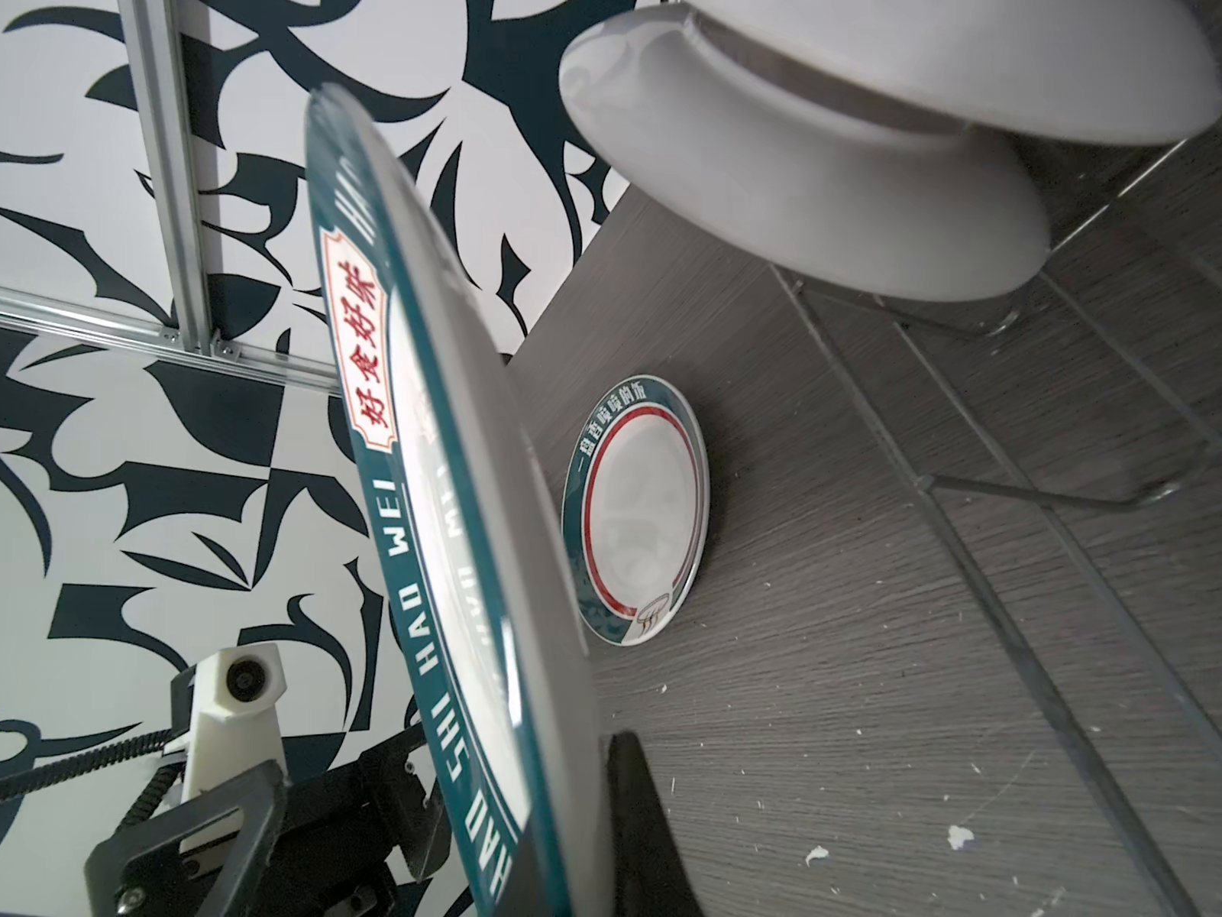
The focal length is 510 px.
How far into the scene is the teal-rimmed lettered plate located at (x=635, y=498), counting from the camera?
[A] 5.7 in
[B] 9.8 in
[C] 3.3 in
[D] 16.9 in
D
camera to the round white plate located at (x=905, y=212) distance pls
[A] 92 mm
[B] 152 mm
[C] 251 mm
B
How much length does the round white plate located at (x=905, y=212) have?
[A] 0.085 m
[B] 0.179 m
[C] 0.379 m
B
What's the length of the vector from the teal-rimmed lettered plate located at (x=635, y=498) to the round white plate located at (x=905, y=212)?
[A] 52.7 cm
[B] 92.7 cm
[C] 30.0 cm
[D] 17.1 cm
C
